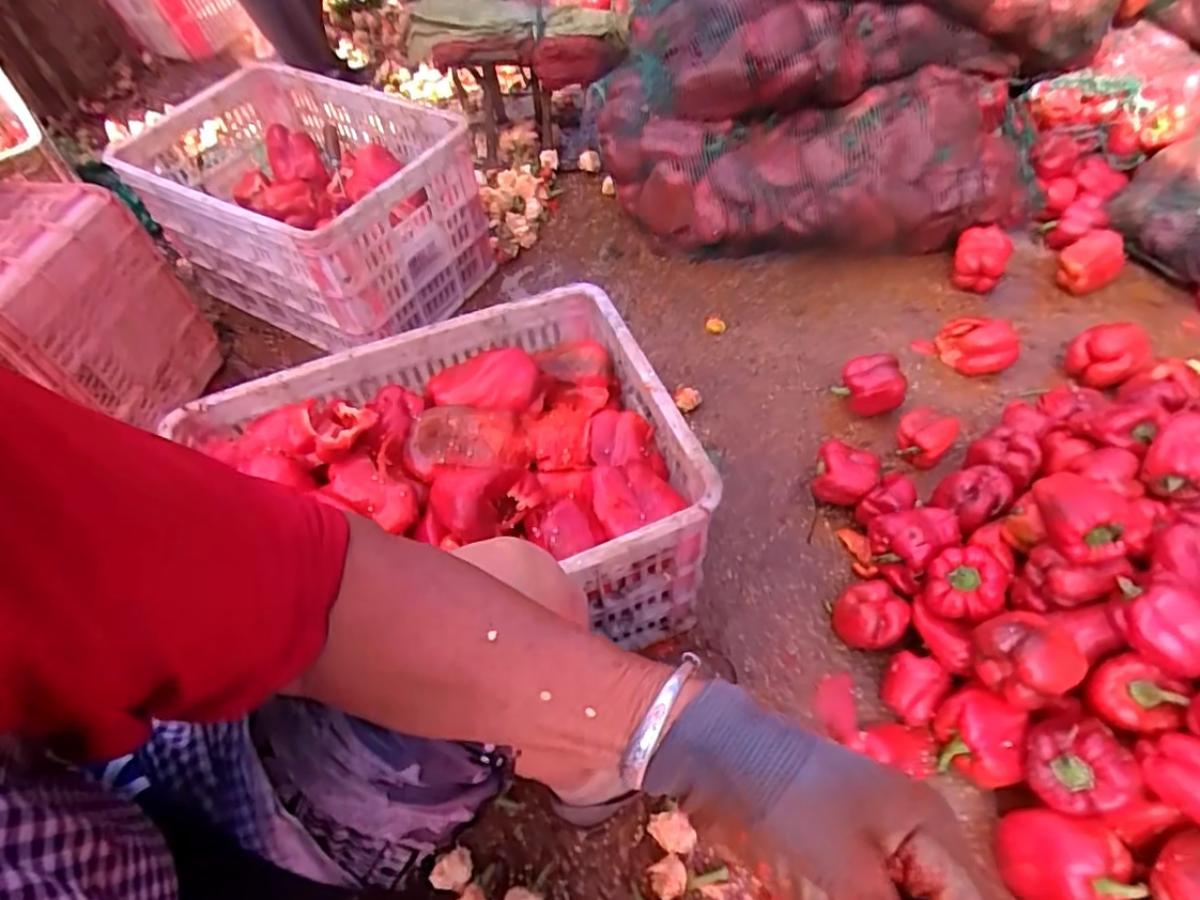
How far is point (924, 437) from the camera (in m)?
0.899
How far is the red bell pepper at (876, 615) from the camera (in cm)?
78.4
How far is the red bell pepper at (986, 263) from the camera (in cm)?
113.2
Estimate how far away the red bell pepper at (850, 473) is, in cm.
88.9
